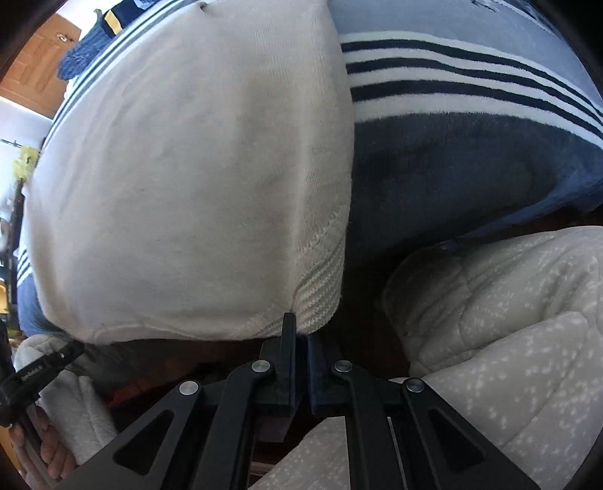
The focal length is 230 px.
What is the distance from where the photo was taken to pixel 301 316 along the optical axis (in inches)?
4.13

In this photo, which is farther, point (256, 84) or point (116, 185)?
point (116, 185)

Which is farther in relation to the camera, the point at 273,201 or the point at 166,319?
the point at 166,319

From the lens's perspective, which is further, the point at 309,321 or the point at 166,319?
the point at 166,319

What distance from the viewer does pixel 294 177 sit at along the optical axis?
105mm

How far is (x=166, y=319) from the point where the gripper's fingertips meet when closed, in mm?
90

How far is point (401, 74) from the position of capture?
0.10 meters

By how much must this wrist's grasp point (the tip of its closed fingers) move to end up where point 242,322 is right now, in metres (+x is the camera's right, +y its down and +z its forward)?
(-0.034, 0.001, 0.002)

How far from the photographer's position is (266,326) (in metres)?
0.13

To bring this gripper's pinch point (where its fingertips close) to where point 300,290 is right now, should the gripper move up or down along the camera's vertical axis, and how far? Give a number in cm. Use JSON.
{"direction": "up", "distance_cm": 2.3}

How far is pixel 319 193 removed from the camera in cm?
10.3

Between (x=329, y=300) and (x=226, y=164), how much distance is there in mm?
83

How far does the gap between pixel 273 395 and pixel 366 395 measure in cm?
3.1

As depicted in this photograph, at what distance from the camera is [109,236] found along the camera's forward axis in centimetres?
11.7

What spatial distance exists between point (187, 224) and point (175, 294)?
44 millimetres

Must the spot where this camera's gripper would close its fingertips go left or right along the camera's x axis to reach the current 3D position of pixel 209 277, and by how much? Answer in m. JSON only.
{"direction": "left", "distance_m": 0.049}

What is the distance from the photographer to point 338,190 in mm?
104

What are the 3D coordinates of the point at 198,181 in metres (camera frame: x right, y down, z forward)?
(-0.051, -0.041, 0.107)

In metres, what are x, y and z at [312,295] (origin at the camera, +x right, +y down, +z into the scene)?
(0.006, 0.016, 0.104)

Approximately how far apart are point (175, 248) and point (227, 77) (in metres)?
0.10

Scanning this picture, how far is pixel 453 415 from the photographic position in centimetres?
4.7

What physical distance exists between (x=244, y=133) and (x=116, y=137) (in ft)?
0.34

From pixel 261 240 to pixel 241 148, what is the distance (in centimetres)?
4.8

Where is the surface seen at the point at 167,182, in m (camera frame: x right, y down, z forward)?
(-0.072, -0.043, 0.108)

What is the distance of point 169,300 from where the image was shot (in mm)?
127
